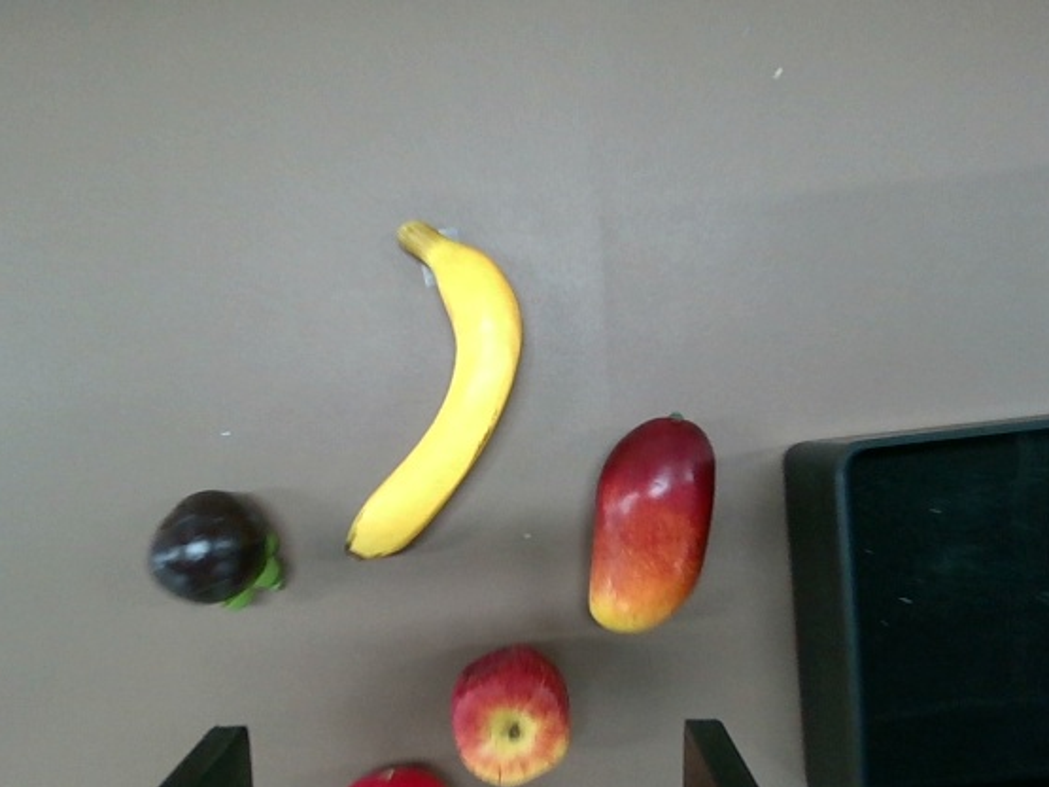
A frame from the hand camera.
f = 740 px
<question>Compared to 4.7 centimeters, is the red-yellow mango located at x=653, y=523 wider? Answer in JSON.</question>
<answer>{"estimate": true}</answer>
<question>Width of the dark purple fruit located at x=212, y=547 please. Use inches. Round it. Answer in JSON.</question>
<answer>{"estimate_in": 3}</answer>
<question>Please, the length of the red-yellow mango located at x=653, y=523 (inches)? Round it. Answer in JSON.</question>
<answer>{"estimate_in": 5}</answer>
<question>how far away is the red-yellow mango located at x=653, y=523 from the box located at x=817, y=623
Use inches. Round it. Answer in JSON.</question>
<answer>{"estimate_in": 4}</answer>
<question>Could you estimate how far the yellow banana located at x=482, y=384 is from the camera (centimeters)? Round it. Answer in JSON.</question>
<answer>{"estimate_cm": 39}</answer>
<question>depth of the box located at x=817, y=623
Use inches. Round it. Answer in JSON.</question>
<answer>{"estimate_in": 16}</answer>
